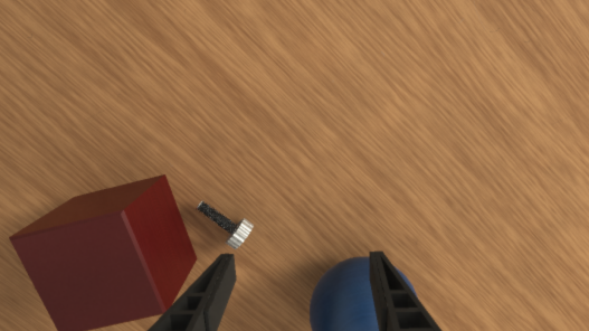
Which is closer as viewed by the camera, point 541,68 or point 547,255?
point 541,68

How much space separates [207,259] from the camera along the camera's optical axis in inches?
10.76

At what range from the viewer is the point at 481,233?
259 millimetres

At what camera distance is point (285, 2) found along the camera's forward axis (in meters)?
0.227

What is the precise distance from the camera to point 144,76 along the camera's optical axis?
24.2 cm

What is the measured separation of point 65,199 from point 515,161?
0.932 ft

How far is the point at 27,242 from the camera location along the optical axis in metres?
0.206

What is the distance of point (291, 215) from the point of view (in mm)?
262

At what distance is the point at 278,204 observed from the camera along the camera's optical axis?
260 mm

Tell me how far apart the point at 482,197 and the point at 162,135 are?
0.666 ft

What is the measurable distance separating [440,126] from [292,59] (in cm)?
9.7

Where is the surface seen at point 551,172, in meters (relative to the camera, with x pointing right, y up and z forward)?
(0.161, -0.005, 0.246)

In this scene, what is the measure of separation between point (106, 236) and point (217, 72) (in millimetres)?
107

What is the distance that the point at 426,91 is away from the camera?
236mm

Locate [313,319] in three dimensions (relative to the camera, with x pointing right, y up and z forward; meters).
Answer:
(0.011, -0.088, 0.229)

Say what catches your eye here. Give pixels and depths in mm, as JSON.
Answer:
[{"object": "bolt", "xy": [228, 225], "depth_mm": 252}, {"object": "block", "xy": [108, 256], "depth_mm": 207}, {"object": "ball", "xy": [349, 318], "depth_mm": 212}]
